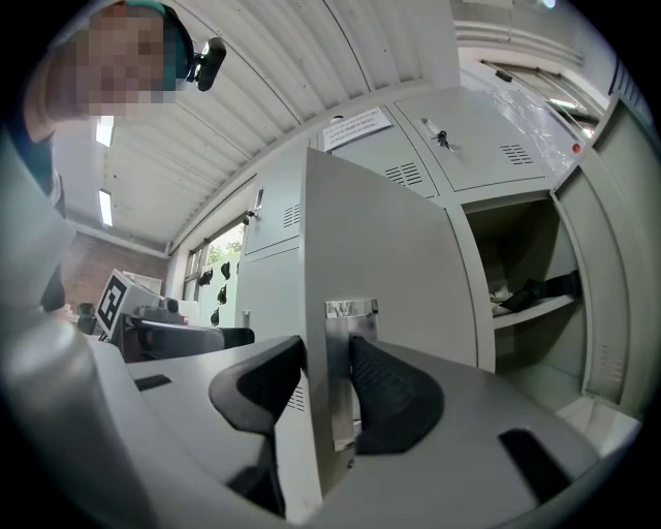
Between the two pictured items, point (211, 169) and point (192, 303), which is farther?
point (211, 169)

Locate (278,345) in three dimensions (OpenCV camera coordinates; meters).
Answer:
(-0.029, 0.048, 0.079)

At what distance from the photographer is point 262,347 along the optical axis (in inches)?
2.92

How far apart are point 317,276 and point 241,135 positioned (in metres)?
1.996

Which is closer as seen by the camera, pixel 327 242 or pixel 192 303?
pixel 327 242

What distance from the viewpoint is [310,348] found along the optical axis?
0.284 ft

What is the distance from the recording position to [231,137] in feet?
4.087

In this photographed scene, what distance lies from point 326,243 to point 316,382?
0.299 feet

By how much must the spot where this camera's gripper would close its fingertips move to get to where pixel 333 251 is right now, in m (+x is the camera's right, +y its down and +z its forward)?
(0.009, -0.059, 0.000)

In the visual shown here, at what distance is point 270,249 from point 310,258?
0.361m

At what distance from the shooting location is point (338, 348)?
3.68 inches

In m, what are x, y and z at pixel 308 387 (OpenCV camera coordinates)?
(-0.013, 0.078, 0.078)

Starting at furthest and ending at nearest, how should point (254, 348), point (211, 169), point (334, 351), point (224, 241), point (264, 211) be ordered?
1. point (224, 241)
2. point (211, 169)
3. point (264, 211)
4. point (334, 351)
5. point (254, 348)

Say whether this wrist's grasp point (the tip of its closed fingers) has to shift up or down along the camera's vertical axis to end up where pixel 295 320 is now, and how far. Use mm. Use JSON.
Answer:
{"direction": "down", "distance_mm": 80}

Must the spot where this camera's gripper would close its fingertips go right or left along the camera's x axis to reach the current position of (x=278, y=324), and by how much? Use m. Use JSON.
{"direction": "left", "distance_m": 0.115}

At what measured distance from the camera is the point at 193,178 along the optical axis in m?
1.580

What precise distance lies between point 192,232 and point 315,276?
348.6cm

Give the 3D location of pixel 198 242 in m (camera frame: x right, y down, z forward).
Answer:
(-2.722, -0.374, 2.653)

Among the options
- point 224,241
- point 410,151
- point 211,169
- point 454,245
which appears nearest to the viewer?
point 454,245

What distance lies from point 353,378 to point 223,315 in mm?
2240

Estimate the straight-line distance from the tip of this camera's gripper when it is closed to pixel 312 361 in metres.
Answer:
0.024

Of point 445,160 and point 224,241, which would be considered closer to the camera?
point 445,160

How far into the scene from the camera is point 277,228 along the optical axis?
0.433m

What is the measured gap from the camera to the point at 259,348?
7.2cm

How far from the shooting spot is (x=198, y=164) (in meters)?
1.425

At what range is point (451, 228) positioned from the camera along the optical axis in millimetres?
227

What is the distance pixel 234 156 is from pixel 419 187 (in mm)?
2086
